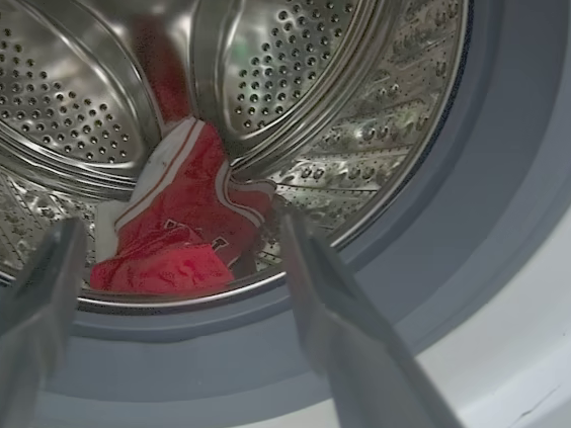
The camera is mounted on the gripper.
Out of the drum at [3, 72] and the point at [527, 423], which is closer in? The point at [527, 423]
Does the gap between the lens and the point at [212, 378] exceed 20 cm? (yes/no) Yes
